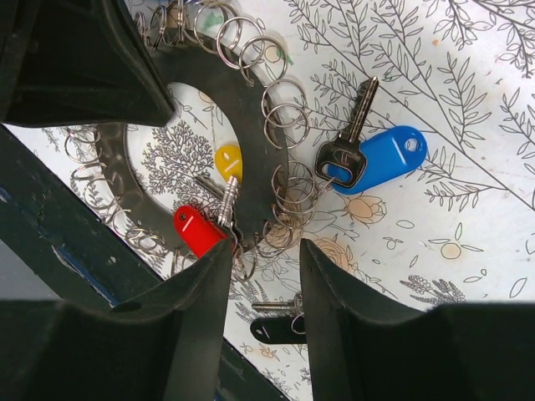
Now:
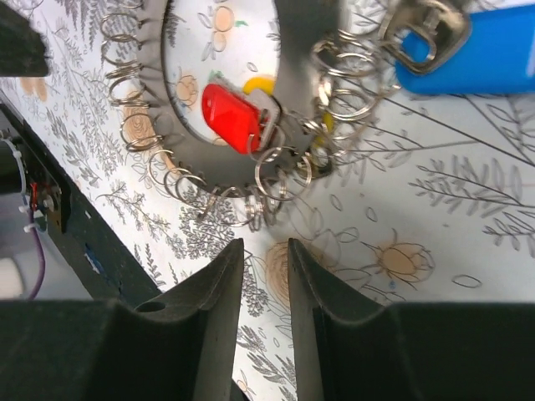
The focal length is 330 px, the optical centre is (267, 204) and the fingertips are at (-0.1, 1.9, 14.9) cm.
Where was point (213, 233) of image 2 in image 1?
[185, 172]
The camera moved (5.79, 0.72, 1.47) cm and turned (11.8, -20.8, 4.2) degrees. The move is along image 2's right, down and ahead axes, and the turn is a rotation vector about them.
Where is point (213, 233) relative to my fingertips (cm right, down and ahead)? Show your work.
Match in image 1: (185, 172)
Lens distortion: small
Without the rotation = (185, 172) rotated by (-11.8, 20.8, -4.2) degrees = (307, 242)
Parallax in x = 307 − 213 = 94 px
Pixels from centre = 307 − 267 = 40 px
Depth = (focal length × move right − pixels from centre × move ahead) / parallax = (330 × 5.79 − 40 × 1.47) / 94 = (1910.7 − 58.8) / 94 = 1851.9 / 94 = 19.7 cm
Right of the camera = (x − centre x) × depth / focal length = (213 − 267) × 19.7 / 330 = -3.2 cm
Down from the camera = (y − centre y) × depth / focal length = (233 − 204) × 19.7 / 330 = 1.7 cm
Offset = (right, down, depth) − fingertips = (-3.2, 1.7, 19.7) − (-0.1, 1.9, 14.9) = (-3.1, -0.2, 4.8) cm
Between the fingers? no
